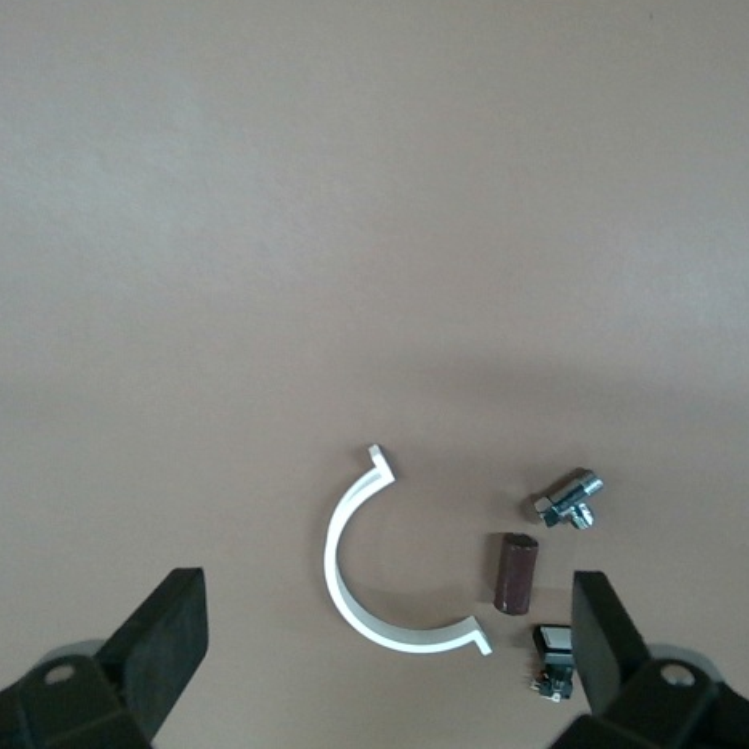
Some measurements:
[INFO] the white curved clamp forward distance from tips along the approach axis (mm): 333
